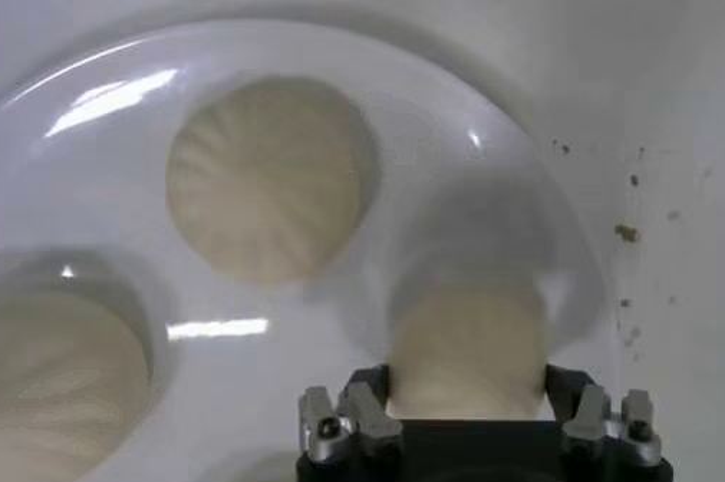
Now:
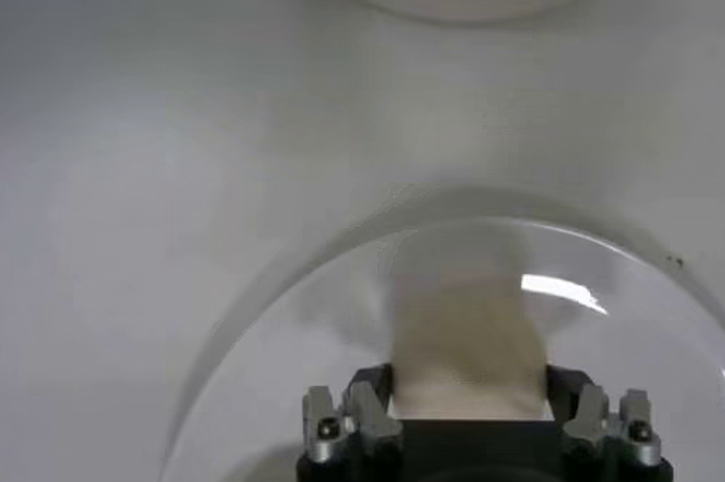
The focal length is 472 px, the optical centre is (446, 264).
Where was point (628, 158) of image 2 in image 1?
[536, 21]
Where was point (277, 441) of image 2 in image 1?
[64, 245]
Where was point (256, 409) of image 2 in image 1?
[38, 202]
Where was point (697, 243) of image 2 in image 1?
[589, 134]
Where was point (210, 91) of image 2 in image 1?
out of view
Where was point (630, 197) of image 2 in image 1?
[529, 66]
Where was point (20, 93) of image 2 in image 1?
out of view
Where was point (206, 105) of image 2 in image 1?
out of view
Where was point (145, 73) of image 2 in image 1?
out of view
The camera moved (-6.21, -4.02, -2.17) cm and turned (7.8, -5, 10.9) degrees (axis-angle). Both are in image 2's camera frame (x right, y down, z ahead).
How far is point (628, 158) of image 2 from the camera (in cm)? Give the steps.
In image 1: (536, 21)
Lens distortion: small
Without the rotation = (536, 21) rotated by (-7.8, 5, -10.9) degrees = (533, 78)
Disparity in x = 533 − 628 = -95 px
Pixels from centre = 533 − 446 = 87 px
Depth = (focal length × move right − pixels from centre × move ahead) ÷ disparity = (472 × (-6.21) − 87 × (-2.17)) ÷ (-95) = (-2931.12 − (-188.79)) ÷ (-95) = -2742.33 ÷ (-95) = 28.9 cm
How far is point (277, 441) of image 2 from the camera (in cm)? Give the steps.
In image 1: (64, 245)
Lens distortion: small
Without the rotation = (64, 245) rotated by (-7.8, 5, -10.9) degrees = (132, 374)
Disparity in x = 132 − 277 = -145 px
Pixels from centre = 132 − 446 = -314 px
Depth = (focal length × move right − pixels from centre × move ahead) ÷ disparity = (472 × (-6.21) − (-314) × (-2.17)) ÷ (-145) = (-2931.12 − 681.38) ÷ (-145) = -3612.5 ÷ (-145) = 24.9 cm
